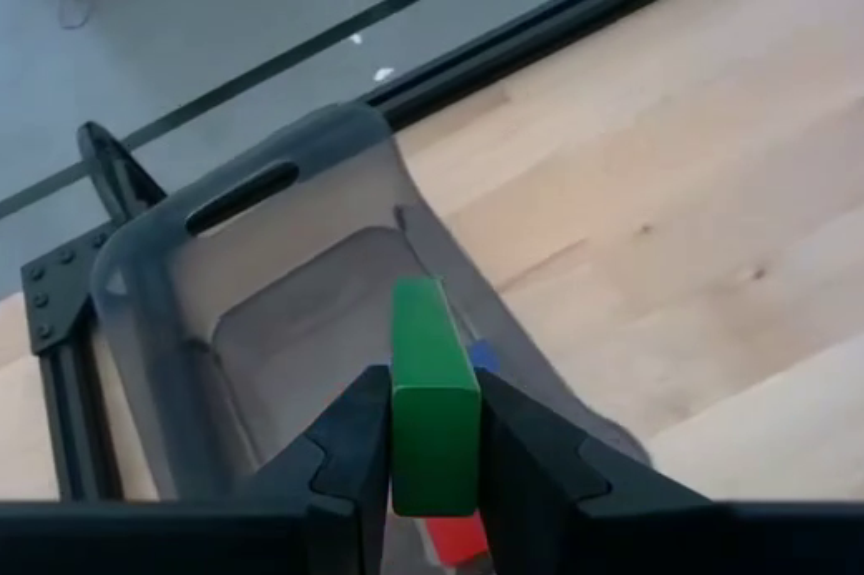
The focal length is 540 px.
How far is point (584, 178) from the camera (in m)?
0.280
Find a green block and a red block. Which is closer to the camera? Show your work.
Green block: pixel (432, 396), depth ≈ 8.5 cm
Red block: pixel (454, 535), depth ≈ 20.6 cm
Compare the depths: 8.5 < 20.6
Answer: green block
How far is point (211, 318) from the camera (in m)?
0.295
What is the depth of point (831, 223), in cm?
24.4
